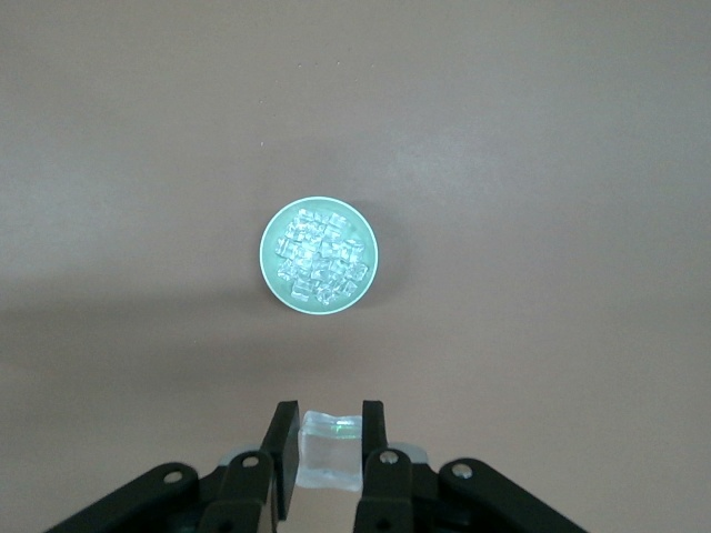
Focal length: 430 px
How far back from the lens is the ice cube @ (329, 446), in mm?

~156 mm

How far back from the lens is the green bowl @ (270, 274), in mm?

~503 mm

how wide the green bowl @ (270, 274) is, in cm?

~13.6 cm

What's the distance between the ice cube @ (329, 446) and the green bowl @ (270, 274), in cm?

~36.4 cm

